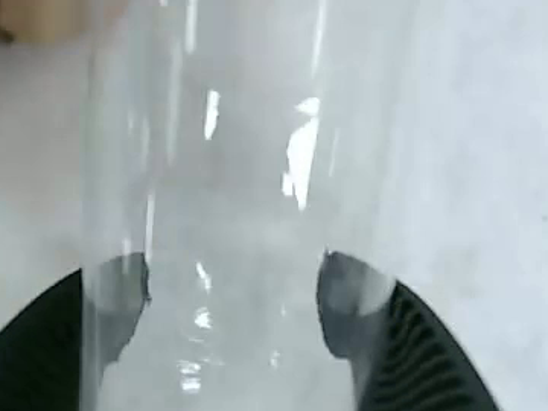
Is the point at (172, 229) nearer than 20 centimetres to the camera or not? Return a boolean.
True
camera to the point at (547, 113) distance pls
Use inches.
5.2
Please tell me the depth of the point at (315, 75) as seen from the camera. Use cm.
13.6
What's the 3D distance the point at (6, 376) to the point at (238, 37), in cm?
7.4
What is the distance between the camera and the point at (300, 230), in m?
0.146
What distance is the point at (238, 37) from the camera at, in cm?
13.2
